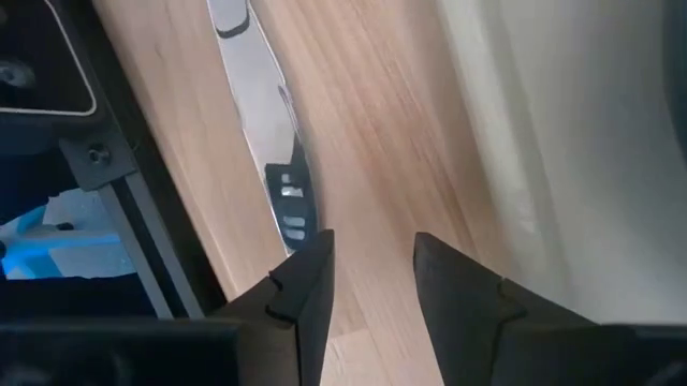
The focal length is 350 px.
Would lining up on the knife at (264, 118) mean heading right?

No.

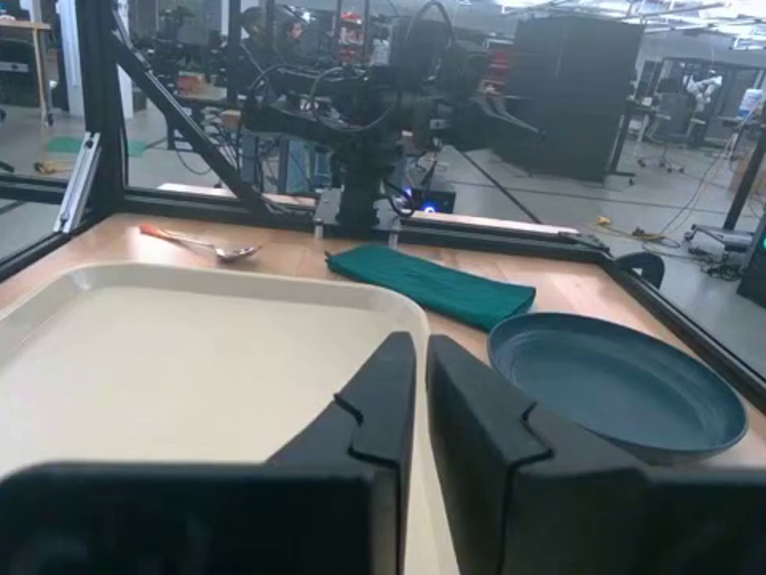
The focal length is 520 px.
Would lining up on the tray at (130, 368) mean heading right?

No.

